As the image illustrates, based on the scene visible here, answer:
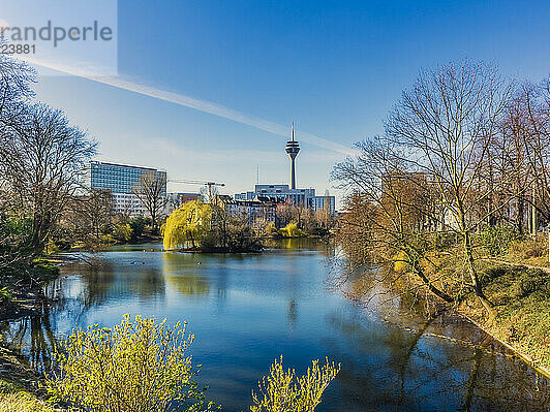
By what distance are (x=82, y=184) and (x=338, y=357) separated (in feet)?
51.5

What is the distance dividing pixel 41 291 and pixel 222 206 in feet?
80.3

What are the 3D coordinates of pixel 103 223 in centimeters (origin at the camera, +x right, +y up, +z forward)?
(-1271, -131, 3125)

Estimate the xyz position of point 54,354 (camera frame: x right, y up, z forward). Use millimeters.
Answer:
(-5388, -3635, 10257)

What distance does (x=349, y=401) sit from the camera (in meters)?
7.94

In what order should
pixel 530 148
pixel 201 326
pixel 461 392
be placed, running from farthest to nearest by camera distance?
pixel 530 148
pixel 201 326
pixel 461 392

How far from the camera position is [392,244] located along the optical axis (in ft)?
45.0

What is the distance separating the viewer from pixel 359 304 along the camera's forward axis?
1641cm

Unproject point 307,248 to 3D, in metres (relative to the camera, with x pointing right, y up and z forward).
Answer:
(3.23, -4.21, 41.90)

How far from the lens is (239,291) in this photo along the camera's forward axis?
19.0m

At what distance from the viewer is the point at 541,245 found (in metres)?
18.1

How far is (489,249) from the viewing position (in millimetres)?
15496

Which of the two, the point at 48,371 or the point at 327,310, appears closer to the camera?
the point at 48,371

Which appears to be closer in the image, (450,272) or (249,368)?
(249,368)

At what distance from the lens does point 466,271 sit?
558 inches

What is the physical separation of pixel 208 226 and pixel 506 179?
29.3 metres

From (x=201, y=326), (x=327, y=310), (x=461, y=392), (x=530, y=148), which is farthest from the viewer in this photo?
(x=530, y=148)

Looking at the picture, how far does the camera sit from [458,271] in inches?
516

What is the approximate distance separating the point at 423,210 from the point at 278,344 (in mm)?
6761

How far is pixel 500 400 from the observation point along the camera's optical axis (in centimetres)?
788

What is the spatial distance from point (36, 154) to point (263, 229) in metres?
39.2

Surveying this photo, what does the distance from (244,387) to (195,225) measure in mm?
30873

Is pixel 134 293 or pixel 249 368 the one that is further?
pixel 134 293
